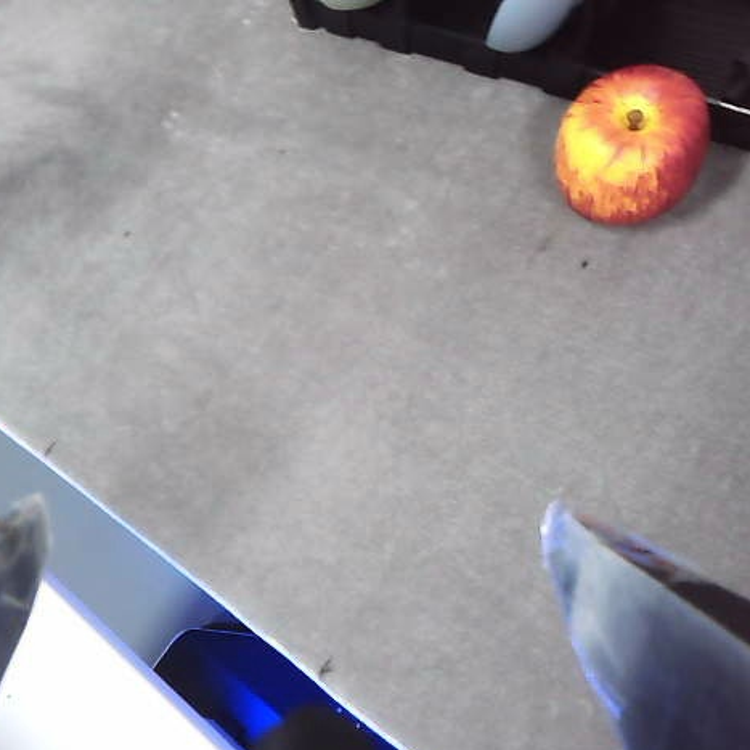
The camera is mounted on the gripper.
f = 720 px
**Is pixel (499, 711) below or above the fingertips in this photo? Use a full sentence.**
Pixel (499, 711) appears below the fingertips in the photo.

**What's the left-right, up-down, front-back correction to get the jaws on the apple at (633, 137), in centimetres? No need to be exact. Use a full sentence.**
In the tool frame, the apple at (633, 137) is offset from the fingertips by 16 cm to the right, 6 cm up and 24 cm forward.

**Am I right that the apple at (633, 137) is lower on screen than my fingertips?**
No.

